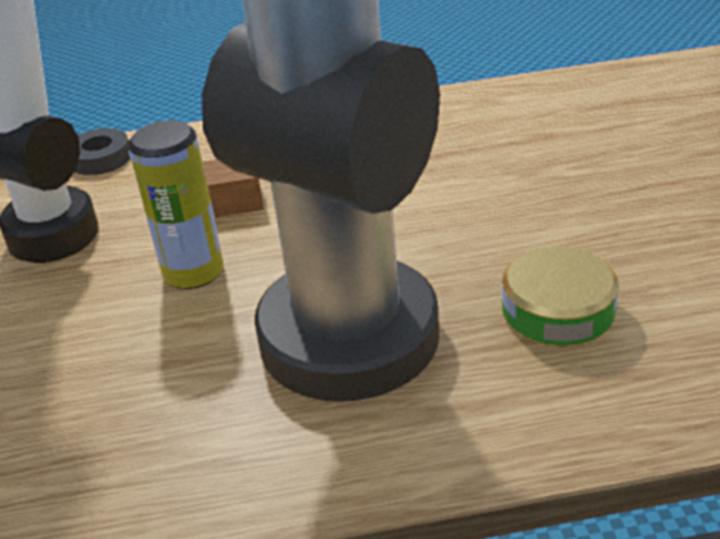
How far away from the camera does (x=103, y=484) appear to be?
60.6 cm

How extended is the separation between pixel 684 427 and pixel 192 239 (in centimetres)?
39.0

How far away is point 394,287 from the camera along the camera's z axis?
25.52 inches

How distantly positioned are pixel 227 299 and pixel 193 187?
0.098m

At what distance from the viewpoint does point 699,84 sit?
97.7 centimetres

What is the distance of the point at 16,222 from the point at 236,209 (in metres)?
0.192

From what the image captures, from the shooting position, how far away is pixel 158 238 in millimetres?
734

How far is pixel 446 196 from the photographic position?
844mm

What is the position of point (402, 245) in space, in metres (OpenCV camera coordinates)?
(0.036, -0.020, 0.789)

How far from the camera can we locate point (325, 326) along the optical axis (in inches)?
25.24

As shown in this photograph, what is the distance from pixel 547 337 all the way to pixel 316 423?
0.584 ft

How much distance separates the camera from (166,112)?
2.578 metres

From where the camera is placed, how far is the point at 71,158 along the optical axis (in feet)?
2.588

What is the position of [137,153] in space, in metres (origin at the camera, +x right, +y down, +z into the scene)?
(-0.167, -0.087, 0.688)
